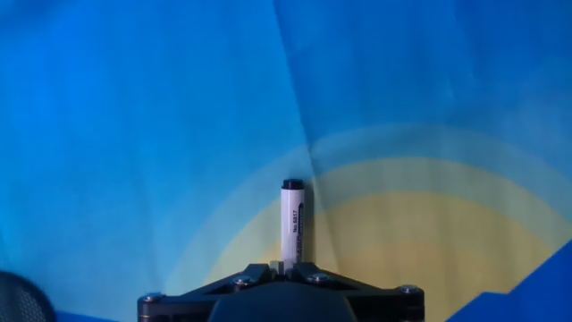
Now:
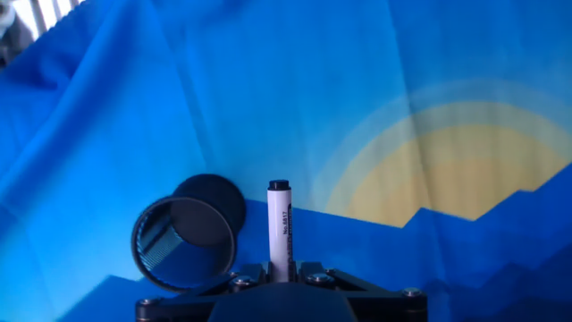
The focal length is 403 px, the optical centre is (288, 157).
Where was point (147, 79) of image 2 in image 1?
out of view
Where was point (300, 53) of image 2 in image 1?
[143, 84]
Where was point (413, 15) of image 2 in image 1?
[313, 32]
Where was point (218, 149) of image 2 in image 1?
[15, 232]
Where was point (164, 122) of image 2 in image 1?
out of view
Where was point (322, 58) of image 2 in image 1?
[177, 92]
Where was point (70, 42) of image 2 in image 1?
out of view
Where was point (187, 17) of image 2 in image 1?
out of view
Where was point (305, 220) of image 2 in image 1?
out of view
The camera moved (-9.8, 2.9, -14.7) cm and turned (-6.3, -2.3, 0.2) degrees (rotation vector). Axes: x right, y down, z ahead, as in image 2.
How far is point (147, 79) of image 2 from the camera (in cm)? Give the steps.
In image 1: out of view, so can't triangulate
Depth by eye ≈ 41.8 cm
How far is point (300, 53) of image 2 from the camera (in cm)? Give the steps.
In image 1: (143, 84)
Lens distortion: small
Corrected for the turn = (143, 84) rotated by (6.3, 2.3, -0.2) degrees = (157, 39)
Shift in x = 157 − 300 = -143 px
Pixels from centre = 157 − 288 = -131 px
Depth = (focal length × move right − pixels from centre × move ahead) ÷ shift = (403 × (-9.8) − (-131) × (-14.7)) ÷ (-143) = (-3949.4 − 1925.7) ÷ (-143) = -5875.1 ÷ (-143) = 41.1 cm
